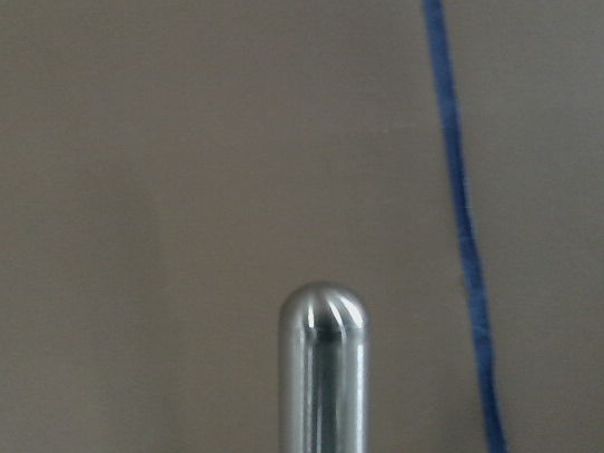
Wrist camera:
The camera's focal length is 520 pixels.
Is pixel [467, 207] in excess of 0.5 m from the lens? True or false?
false
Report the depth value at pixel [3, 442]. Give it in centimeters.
roughly 21.8 cm
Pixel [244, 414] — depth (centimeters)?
roughly 22.9 cm
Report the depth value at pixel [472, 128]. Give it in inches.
roughly 9.4 in
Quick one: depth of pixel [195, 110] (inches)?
roughly 8.7 in
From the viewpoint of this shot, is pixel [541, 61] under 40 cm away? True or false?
true
